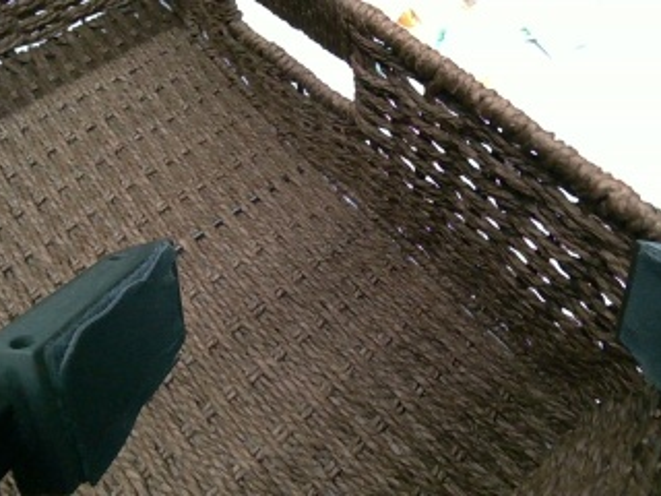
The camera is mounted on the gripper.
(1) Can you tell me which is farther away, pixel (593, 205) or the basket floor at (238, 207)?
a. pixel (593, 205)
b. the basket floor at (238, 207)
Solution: b.
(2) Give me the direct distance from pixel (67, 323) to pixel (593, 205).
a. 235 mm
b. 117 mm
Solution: b.
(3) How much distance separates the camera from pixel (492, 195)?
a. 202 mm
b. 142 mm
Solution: b.
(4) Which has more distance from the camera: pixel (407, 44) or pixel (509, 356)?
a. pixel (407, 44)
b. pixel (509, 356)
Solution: b.
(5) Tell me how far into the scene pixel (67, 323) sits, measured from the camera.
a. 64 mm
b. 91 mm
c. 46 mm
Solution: a.
